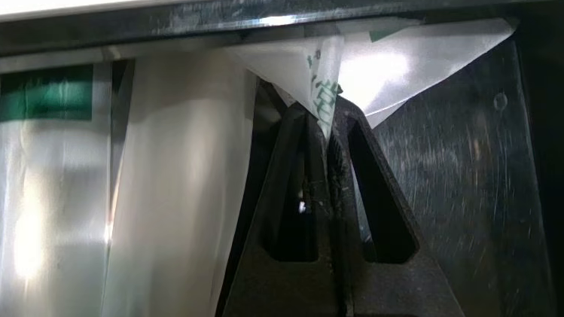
Report the point-to-point distance between the packet at pixel (387, 65) and point (82, 10). I need it in centimeters. Number only.
=> 7.5
Camera distance of point (468, 28) (centimeters)? Number only.
=> 13.4
Give me the direct distance from point (211, 68) to point (527, 135). I need it in centimeters. Number only.
=> 10.3
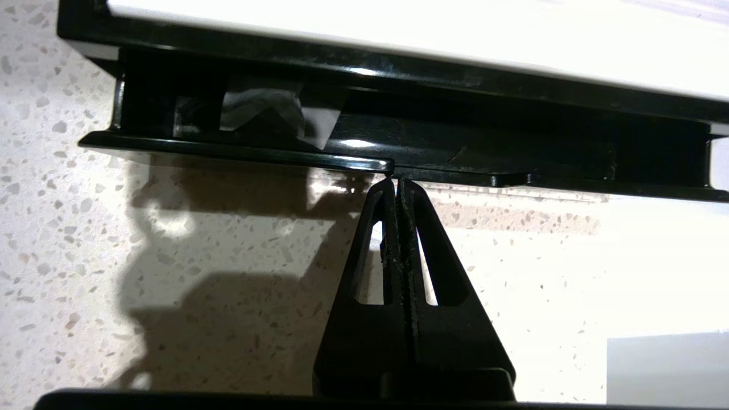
Report the point-to-point distance between the packet at pixel (245, 109) and point (249, 320). I need it in centimeters. Number only.
=> 8.7
Camera distance of the packet at pixel (245, 109) (centimeters)? Number only.
=> 13.1
Give me the direct distance from point (659, 255) to point (106, 312). I need it in centimeters. Number only.
=> 44.4
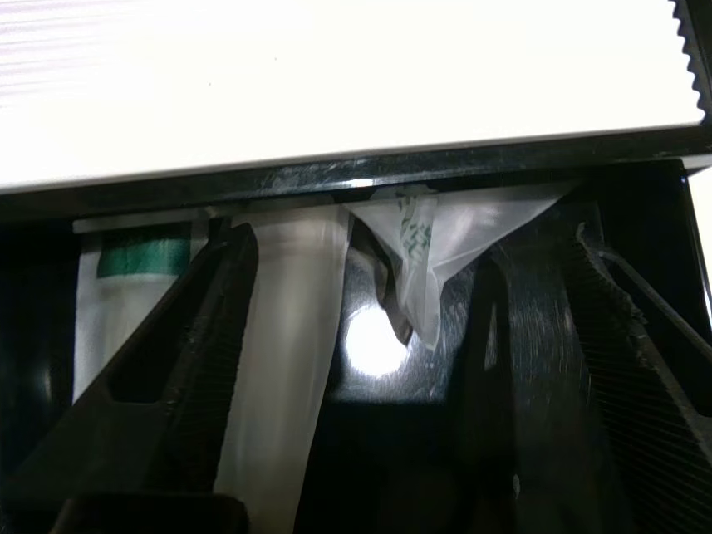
Report the point-to-point distance between the crumpled packet at pixel (433, 250) and the slim tube at pixel (284, 340). I need it in centimeters. Number only.
=> 5.0
Camera distance of the crumpled packet at pixel (433, 250) (centimeters)? Number only.
=> 15.6
Give me the direct distance from point (622, 206) to point (396, 514). I need it in centimeters. Number only.
=> 11.9
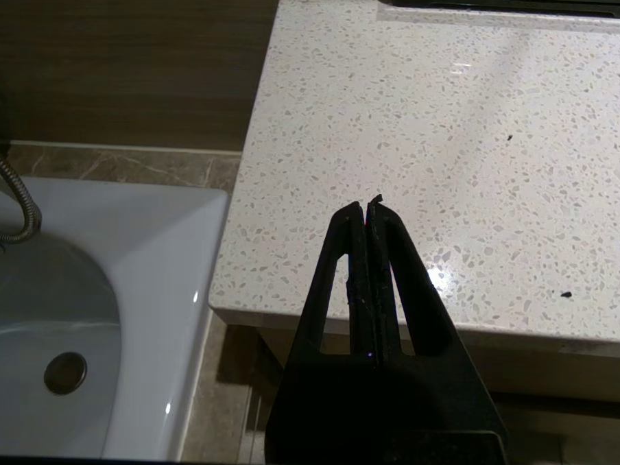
Report the point-to-point distance between the bathtub at pixel (162, 316) and point (242, 287). I need it in centimeters. Number only.
=> 26.7
Camera distance of the bathtub at pixel (162, 316) (centimeters)? Number only.
=> 50.1
Give me the direct distance from point (140, 199) to point (285, 338). I need it in centimeters. Number only.
=> 36.0
